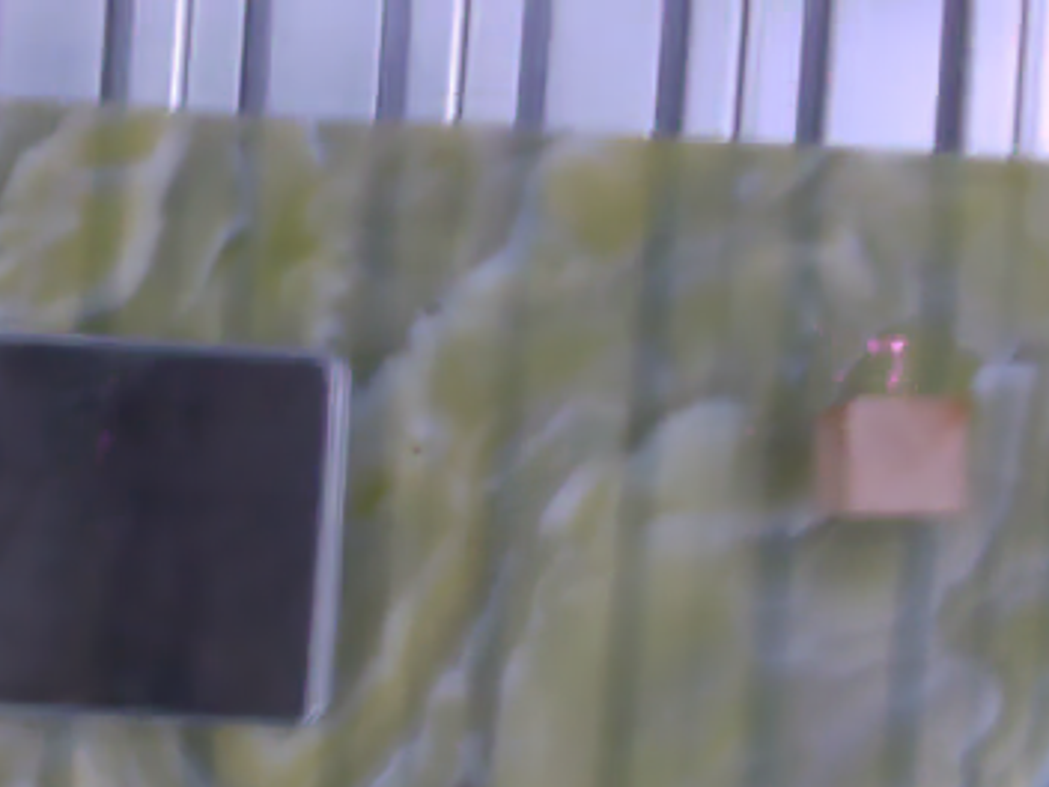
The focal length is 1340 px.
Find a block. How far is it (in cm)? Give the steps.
Pixel: (889, 442)
Edge pixels: (892, 397), (892, 517)
Apparent size = 517 − 397 = 120 px
Real size ≈ 3.2 cm
Distance from the camera = focal length × real size ÷ apparent size = 1340 × 3.2 ÷ 120 = 35.7 cm
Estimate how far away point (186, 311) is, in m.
0.390
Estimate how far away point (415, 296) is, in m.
0.389
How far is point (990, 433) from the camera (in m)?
0.387
